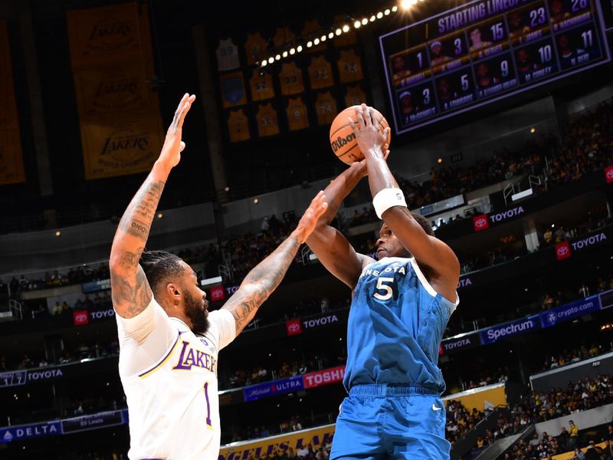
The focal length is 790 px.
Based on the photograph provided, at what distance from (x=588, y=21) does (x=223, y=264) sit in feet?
61.1

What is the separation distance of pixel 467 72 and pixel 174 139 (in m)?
30.8

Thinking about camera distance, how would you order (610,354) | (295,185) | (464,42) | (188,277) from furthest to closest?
1. (295,185)
2. (464,42)
3. (610,354)
4. (188,277)

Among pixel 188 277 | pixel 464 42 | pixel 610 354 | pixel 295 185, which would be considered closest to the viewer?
pixel 188 277

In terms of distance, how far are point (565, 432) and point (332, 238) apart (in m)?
22.1

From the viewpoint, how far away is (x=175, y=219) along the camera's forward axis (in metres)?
39.2

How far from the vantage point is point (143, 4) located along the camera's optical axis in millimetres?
37906

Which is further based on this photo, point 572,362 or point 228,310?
point 572,362

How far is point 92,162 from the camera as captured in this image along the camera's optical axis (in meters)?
37.8

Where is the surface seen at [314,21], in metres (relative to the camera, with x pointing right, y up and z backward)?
(0.38, 9.89, -37.44)

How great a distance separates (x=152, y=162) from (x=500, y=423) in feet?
66.7

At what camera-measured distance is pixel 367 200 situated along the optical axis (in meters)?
37.7

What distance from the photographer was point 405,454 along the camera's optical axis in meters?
4.12

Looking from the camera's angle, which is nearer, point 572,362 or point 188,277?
point 188,277

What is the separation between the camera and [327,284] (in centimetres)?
3597

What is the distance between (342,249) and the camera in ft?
16.6

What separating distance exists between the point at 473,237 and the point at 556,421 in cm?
974

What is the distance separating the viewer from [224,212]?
39594mm

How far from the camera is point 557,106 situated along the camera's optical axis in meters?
35.2

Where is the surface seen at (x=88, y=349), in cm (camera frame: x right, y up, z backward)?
(-968, -533, -3500)

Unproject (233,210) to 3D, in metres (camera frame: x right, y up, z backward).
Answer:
(-3.68, 0.98, -39.59)

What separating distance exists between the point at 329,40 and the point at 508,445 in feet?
68.2

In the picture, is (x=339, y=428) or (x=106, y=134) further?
(x=106, y=134)
